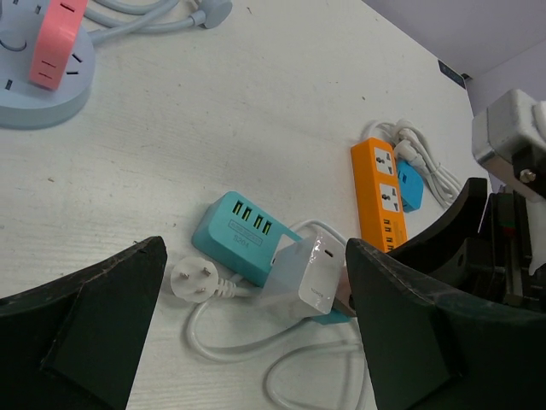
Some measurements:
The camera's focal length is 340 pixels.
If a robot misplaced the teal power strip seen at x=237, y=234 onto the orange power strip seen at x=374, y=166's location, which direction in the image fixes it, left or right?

left

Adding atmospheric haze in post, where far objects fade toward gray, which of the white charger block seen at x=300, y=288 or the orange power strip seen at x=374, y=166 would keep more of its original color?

the white charger block

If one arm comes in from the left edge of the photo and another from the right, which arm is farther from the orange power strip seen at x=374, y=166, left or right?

left

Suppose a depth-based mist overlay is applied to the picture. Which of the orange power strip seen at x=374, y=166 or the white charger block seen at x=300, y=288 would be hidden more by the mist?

the orange power strip

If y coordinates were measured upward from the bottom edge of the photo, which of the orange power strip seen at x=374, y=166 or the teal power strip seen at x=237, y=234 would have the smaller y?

the teal power strip

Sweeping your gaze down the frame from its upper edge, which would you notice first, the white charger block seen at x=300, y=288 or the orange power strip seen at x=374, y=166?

the orange power strip

